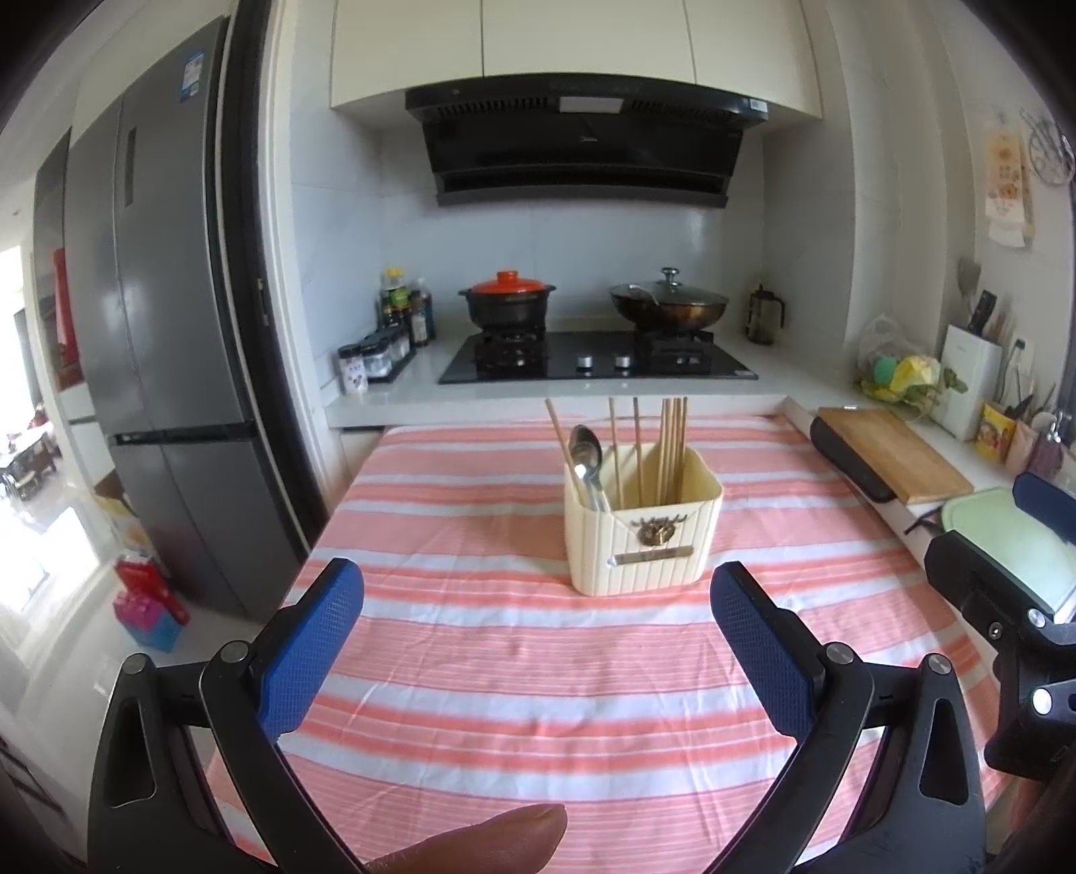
> The pot at column 510, row 302: how wide?
I'd say 20.2 centimetres.
> Camera-to-wooden chopstick at column 618, row 477 range?
The depth is 50.2 centimetres.
